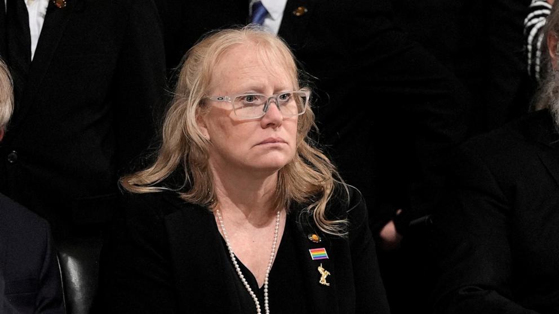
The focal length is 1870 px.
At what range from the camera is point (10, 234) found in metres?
5.67

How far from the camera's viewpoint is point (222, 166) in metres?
5.94

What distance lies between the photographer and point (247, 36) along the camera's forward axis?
605 cm

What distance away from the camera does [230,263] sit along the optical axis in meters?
5.73

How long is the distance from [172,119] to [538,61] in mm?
1742

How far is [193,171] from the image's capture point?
596cm

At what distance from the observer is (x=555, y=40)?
6.82 m

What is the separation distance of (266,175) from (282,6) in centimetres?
155

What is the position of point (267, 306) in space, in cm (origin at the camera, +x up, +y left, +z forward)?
(-46, 4, 570)

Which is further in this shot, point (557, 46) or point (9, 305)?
point (557, 46)

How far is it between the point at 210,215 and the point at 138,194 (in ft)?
0.76

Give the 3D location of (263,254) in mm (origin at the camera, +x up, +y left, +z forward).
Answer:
(-306, 51, 5887)

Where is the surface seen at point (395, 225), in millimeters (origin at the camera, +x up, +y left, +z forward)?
(-272, -462, 7434)

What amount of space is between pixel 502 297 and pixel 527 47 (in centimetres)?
174

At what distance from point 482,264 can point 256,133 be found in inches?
39.6

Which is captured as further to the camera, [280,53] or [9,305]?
[280,53]

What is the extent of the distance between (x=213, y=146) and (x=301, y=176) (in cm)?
37

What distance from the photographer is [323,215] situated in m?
6.00

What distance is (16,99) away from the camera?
259 inches

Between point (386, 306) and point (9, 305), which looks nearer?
point (9, 305)

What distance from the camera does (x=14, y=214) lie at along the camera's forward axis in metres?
5.78
